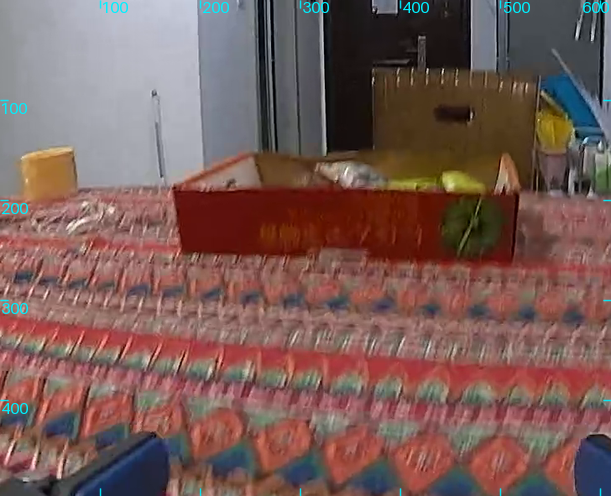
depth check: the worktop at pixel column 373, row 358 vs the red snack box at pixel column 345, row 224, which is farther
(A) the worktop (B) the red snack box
B
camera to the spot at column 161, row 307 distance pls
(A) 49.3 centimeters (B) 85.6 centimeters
A
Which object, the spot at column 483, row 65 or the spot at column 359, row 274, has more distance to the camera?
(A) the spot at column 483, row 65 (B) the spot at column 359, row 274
A
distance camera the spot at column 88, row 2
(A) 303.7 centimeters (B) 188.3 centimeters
A
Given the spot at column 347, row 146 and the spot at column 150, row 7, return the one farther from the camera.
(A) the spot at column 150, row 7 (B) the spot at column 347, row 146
B
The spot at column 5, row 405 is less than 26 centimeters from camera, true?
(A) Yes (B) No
B
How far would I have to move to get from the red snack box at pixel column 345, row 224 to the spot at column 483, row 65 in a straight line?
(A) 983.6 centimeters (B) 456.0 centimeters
B
